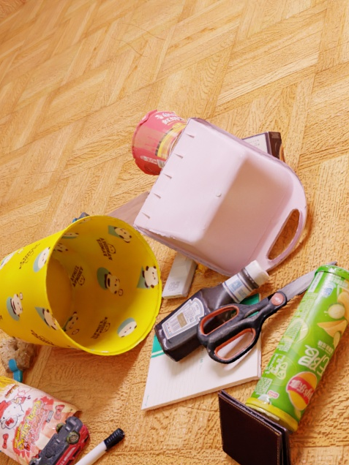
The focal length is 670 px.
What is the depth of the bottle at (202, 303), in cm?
102.9
